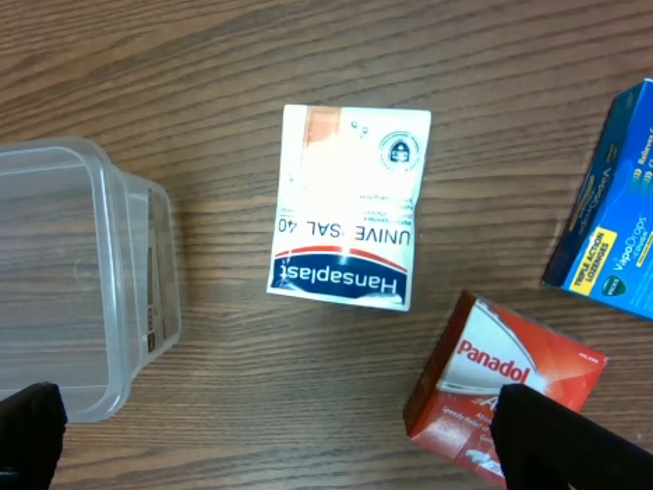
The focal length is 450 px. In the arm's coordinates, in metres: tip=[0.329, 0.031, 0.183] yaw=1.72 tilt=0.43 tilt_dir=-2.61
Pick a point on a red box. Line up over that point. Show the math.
Red box: pixel (497, 351)
Where the gripper would land: (321, 298)
Error right in the image: about 0.092 m
Error up in the image: about -0.026 m
Image right, in the arm's axes = (cos(yaw), sin(yaw)) = (cos(1.72), sin(1.72)) = (-0.149, 0.989)
Image up, in the arm's axes = (-sin(yaw), cos(yaw)) = (-0.989, -0.149)
Move = error right * image right + error up * image up = 0.092 * (-0.149, 0.989) + (-0.026) * (-0.989, -0.149) = (0.012, 0.095) m
Goal = tip + move = (0.329, 0.031) + (0.012, 0.095) = (0.341, 0.126) m
Length of the move = sqrt(0.012^2 + 0.095^2) = 0.096 m
Lined up to begin with (within 0.02 m)? 0.096 >= 0.02, so no
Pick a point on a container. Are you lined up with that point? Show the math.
Container: pixel (14, 295)
Where the gripper would land: (321, 298)
Error right in the image: about -0.226 m
Error up in the image: about -0.011 m
Image right, in the arm's axes = (cos(yaw), sin(yaw)) = (cos(1.72), sin(1.72)) = (-0.149, 0.989)
Image up, in the arm's axes = (-sin(yaw), cos(yaw)) = (-0.989, -0.149)
Move = error right * image right + error up * image up = -0.226 * (-0.149, 0.989) + (-0.011) * (-0.989, -0.149) = (0.045, -0.222) m
Goal = tip + move = (0.329, 0.031) + (0.045, -0.222) = (0.374, -0.191) m
Length of the move = sqrt(0.045^2 + (-0.222)^2) = 0.227 m
Lined up (within 0.02 m)? 0.227 >= 0.02, so no
